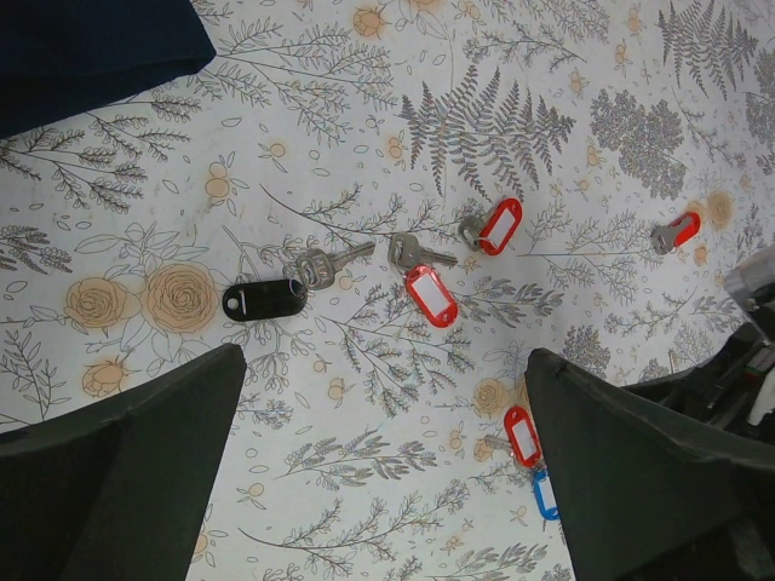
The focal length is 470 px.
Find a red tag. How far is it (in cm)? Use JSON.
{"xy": [499, 230], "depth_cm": 34.2}
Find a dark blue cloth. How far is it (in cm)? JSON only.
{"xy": [76, 55], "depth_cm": 21.5}
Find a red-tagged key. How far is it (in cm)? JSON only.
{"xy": [426, 287], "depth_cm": 31.8}
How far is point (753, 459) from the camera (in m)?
0.065
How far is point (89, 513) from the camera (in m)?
0.075
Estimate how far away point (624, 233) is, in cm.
40.5
